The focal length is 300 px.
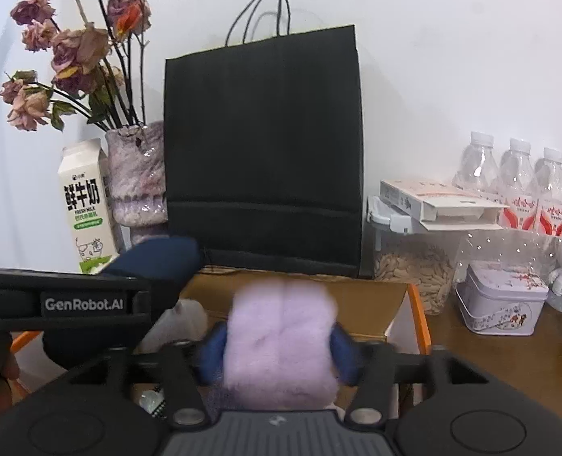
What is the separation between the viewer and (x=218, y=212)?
0.368 m

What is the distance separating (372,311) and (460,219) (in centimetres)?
12.9

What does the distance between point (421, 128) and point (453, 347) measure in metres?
0.280

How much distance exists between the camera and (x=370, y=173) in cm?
40.4

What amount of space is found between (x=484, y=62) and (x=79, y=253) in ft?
2.182

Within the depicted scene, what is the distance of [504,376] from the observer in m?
0.209

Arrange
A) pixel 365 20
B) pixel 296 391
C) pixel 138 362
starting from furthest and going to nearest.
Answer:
pixel 365 20, pixel 296 391, pixel 138 362

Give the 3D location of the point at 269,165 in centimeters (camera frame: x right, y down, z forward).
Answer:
(-1.2, -7.0, 33.0)

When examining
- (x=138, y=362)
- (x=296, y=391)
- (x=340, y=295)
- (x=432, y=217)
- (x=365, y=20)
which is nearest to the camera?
(x=138, y=362)

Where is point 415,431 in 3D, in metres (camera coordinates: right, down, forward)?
(0.027, 0.039, 0.044)

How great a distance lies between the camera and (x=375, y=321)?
0.939 ft

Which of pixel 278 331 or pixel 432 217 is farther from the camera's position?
pixel 432 217

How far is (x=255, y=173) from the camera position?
33.8cm

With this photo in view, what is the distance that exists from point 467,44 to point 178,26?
0.452 m

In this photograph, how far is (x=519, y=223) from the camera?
30.1 centimetres

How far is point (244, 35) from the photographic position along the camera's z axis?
39.0cm

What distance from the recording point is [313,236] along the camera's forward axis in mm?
335

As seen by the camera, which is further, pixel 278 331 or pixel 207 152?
pixel 207 152

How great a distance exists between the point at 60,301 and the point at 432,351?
0.426 ft

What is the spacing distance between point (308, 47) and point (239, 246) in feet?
0.815

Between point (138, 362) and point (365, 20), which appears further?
point (365, 20)

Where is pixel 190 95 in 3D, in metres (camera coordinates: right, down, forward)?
(-0.110, -0.166, 0.336)

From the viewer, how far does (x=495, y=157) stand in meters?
0.333
